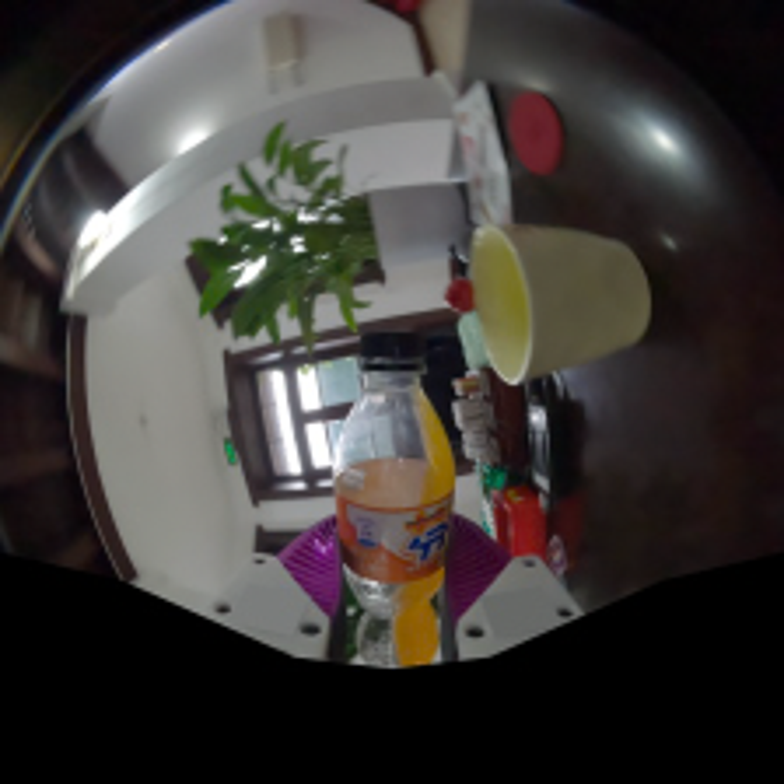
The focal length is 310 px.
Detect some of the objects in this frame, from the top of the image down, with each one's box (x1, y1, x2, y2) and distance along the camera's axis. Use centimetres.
1. green potted plant: [189, 122, 378, 350]; 52.1 cm
2. pale yellow cup: [469, 224, 651, 385]; 11.9 cm
3. window: [224, 312, 469, 504]; 374.3 cm
4. red container: [494, 486, 546, 560]; 34.9 cm

